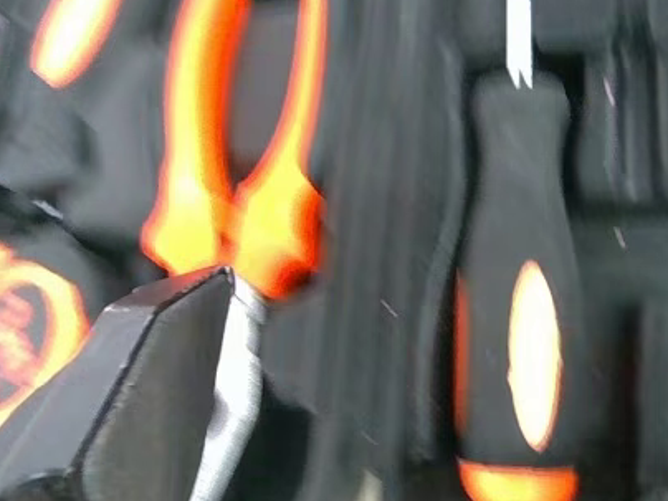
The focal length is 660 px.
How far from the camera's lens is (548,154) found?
0.427 feet

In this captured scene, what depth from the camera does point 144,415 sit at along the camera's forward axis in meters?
0.071

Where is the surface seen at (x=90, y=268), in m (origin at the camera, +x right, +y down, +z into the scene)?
(-0.061, 0.005, 0.171)

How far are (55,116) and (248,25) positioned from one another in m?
0.061

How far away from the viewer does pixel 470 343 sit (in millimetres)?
124

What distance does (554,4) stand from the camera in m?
0.138

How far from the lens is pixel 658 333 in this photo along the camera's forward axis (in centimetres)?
11.6

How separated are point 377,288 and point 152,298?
0.191 ft

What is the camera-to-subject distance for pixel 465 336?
0.126 metres

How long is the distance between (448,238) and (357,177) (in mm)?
24

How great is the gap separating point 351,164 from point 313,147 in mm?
13

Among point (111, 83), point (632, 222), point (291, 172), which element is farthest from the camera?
point (111, 83)

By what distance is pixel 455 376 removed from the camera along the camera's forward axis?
127mm

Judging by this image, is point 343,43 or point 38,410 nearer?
point 38,410

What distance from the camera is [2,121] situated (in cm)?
19.9

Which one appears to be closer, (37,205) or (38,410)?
(38,410)

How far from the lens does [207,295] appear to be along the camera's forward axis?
0.094 meters

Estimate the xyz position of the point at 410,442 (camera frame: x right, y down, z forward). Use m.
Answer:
(0.015, 0.037, 0.123)

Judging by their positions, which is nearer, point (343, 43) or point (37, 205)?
point (343, 43)

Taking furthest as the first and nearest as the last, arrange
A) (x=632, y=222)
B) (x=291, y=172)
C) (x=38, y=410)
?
(x=291, y=172) > (x=632, y=222) > (x=38, y=410)

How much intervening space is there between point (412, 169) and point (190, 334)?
6.8 cm

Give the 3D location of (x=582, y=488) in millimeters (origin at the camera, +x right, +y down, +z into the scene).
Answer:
(45, 43, 114)
